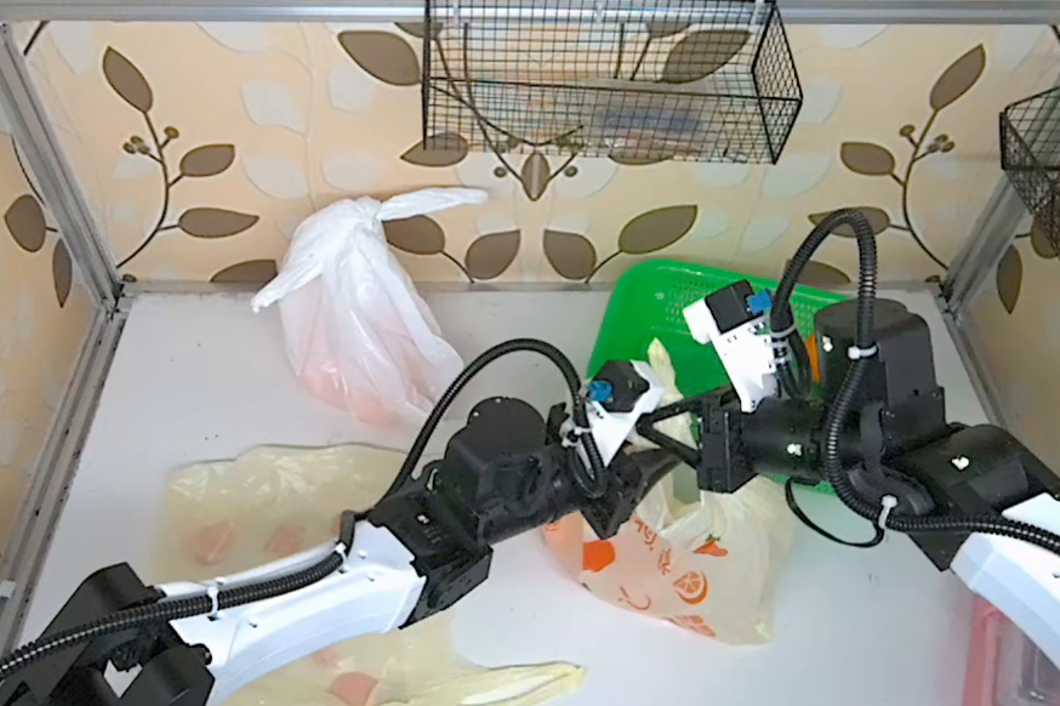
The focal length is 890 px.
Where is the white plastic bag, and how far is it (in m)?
(368, 343), 1.002 m
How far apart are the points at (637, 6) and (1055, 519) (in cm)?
64.6
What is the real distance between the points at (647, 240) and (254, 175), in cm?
52.3
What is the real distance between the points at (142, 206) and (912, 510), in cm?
98.5
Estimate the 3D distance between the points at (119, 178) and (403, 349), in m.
0.442
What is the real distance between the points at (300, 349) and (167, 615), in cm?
61.4
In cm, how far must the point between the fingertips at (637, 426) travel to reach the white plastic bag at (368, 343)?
37.9
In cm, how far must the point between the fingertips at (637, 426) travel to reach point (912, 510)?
24.4
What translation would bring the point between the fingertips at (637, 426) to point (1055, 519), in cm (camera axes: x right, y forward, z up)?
19.5, -22.9, -4.0
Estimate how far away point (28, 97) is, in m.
1.026
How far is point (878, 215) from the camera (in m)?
1.182
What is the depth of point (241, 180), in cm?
112.5
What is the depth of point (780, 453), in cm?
63.0
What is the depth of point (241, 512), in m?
0.989
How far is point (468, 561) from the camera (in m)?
0.630
